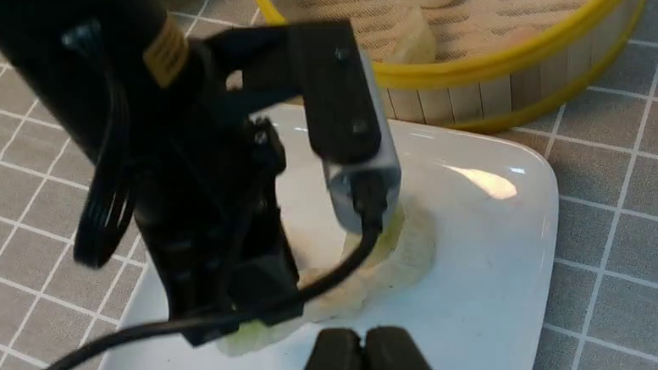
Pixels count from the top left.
The range from the camera to pixel (x=469, y=35) is 0.487 m.
Looking through the camera, pixel (x=129, y=273) is about 0.528 m away.
In this photo, of pixel (x=567, y=238) and pixel (x=32, y=100), the more distant one is pixel (x=32, y=100).
Checking pixel (x=41, y=264) against pixel (x=544, y=59), the one with less depth is pixel (x=544, y=59).
